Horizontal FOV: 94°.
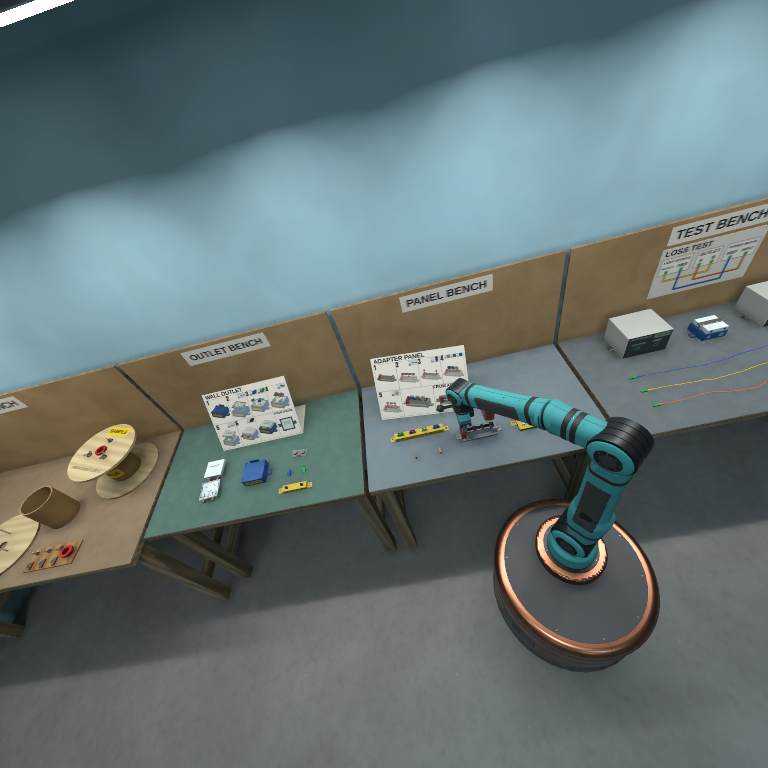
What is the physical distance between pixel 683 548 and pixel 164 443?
272.1 cm

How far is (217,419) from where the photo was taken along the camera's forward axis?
1.747 m

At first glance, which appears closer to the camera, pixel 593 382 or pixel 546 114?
pixel 546 114

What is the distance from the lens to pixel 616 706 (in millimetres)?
1442

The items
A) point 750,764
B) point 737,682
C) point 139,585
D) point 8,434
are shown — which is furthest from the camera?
point 139,585

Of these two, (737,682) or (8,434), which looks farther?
(8,434)

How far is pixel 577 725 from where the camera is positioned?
143.0cm

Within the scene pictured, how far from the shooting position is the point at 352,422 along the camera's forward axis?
1734 millimetres

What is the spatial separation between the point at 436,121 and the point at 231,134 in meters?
0.633

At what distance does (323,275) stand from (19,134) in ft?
3.139

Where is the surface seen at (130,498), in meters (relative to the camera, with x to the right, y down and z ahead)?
(-1.230, 0.555, 1.725)

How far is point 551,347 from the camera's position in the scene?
1.774 m

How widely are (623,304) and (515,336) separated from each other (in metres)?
0.502

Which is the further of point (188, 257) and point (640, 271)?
point (640, 271)

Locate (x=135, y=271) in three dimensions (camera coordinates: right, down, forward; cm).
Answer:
(-94.5, -42.8, 135.2)

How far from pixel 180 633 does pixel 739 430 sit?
3.426 m

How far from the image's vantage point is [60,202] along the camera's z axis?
1.169 metres

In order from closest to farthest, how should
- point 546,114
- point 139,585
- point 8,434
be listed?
1. point 546,114
2. point 8,434
3. point 139,585

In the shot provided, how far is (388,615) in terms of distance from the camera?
72.51 inches

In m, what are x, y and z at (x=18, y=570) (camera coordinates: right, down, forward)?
(-1.630, 0.832, 1.586)

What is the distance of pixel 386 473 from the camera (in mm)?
1499

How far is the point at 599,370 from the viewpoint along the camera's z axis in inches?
63.47

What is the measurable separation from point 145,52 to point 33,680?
3095mm
